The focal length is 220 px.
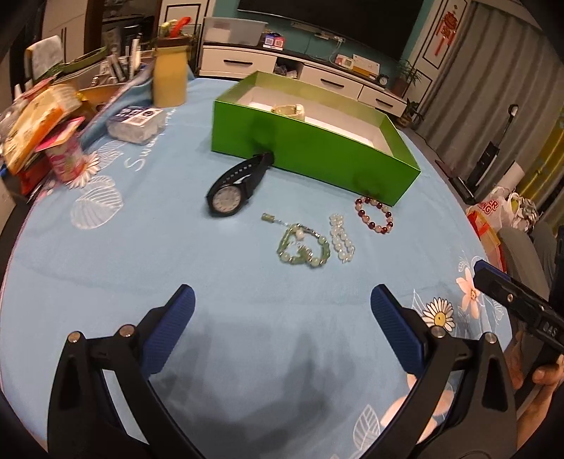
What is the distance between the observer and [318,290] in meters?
0.19

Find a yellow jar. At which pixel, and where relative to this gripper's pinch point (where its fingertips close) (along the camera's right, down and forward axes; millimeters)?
(170, 76), offset (-197, -295, 150)

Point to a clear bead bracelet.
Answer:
(341, 238)

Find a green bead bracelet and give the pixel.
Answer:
[303, 249]

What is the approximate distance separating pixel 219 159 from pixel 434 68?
9.573 feet

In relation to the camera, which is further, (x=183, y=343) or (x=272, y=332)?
(x=272, y=332)

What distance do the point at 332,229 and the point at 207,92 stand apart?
1.307ft

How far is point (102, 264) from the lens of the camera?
0.14 metres

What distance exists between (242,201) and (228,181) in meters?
0.03

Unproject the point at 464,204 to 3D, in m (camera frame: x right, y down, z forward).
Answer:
(1.644, -0.169, 1.436)

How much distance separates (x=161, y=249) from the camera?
0.17m

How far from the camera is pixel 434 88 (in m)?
1.78

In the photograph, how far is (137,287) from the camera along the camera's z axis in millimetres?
143

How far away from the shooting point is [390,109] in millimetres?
1836

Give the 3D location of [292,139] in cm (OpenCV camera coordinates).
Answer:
(1.2, -9.8, 24.0)

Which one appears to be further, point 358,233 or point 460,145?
point 460,145

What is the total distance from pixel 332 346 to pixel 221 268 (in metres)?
0.12

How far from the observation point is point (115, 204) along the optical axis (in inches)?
7.09

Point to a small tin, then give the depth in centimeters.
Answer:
(136, 120), 22.7 centimeters

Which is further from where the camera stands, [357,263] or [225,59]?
[225,59]

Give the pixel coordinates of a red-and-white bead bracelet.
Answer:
[374, 215]

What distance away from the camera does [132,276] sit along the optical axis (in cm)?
14.6

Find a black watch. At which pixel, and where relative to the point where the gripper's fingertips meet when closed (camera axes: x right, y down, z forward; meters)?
(234, 192), offset (-0.044, -0.064, 0.069)
